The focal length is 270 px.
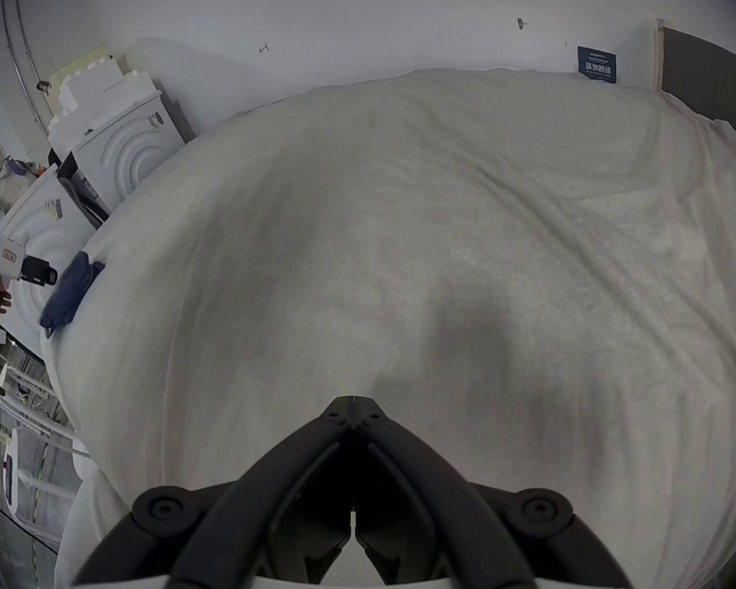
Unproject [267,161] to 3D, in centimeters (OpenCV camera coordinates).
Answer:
(-16.1, -21.3, 38.1)

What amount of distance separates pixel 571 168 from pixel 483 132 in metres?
0.12

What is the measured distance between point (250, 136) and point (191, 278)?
0.49m

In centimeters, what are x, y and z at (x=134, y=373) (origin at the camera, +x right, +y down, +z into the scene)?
(-21.7, 7.8, 18.5)

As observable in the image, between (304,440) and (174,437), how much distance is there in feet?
0.49

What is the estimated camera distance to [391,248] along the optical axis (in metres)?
0.20

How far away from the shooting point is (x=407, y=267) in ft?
0.60

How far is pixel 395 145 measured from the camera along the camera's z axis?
302 mm

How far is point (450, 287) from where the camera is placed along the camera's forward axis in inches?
6.58

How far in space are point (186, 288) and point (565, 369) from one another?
1.031 ft

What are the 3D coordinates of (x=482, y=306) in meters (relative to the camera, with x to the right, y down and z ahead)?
(0.069, 0.008, 0.154)

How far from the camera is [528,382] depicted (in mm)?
122

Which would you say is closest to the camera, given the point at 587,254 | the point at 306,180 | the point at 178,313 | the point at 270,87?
the point at 587,254

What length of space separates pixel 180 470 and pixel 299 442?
0.14 meters

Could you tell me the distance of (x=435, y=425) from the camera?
0.12 meters

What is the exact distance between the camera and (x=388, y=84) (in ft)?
1.93

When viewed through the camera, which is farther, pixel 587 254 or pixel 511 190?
pixel 511 190

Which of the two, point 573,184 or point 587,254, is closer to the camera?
point 587,254

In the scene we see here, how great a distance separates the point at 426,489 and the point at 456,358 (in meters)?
0.10

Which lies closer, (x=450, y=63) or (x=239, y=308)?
(x=239, y=308)

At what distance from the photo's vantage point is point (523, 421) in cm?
11.1

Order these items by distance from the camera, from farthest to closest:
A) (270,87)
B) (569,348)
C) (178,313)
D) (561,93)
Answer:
(270,87), (561,93), (178,313), (569,348)

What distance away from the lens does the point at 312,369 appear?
0.513 feet
